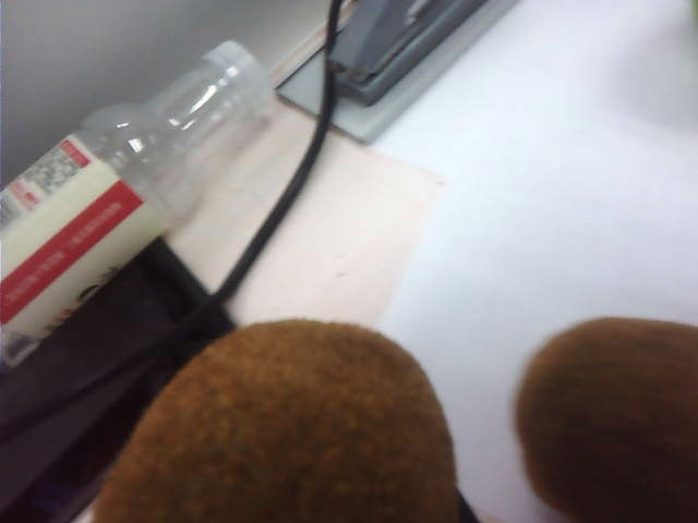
[request] I'd like the distance from the camera to pixel 37,80.
A. 34.9 cm B. 24.4 cm C. 17.1 cm
[reply] B.
[request] What distance is there between pixel 37,80 and pixel 61,272?
A. 9.8 cm B. 4.6 cm C. 1.0 cm D. 2.2 cm
[reply] A.
[request] Compute the depth of pixel 650,129 in camera coordinates.
A. 35.9 cm B. 20.6 cm
[reply] B.
[request] What's the depth to pixel 598,357?
A. 47.4 cm B. 23.9 cm C. 94.1 cm D. 12.0 cm
[reply] D.
[request] Of pixel 61,272 and pixel 665,460, which one is farther from the camera?
A. pixel 665,460 B. pixel 61,272
[reply] B.
[request] i need the depth for pixel 32,167
A. 23.8 cm B. 12.5 cm C. 6.6 cm D. 3.5 cm
[reply] A.
[request] Checking: how far is pixel 136,248 from pixel 32,167?
A. 6.0 cm B. 9.6 cm
[reply] A.
